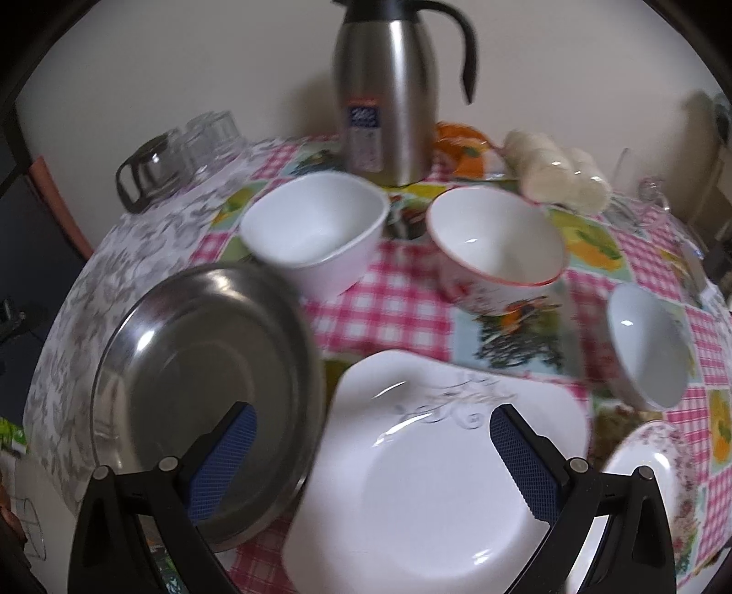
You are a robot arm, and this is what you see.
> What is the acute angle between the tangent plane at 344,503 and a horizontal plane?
About 41 deg.
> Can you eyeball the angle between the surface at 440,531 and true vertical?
About 89 deg.
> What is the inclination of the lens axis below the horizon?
About 54 deg.
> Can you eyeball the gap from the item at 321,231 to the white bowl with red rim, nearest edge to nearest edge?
About 1.2 in.
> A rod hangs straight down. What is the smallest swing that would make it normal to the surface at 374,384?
About 25 deg.
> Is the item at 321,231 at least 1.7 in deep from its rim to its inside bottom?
Yes.
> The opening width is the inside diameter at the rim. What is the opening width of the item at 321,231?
About 4.2 in.
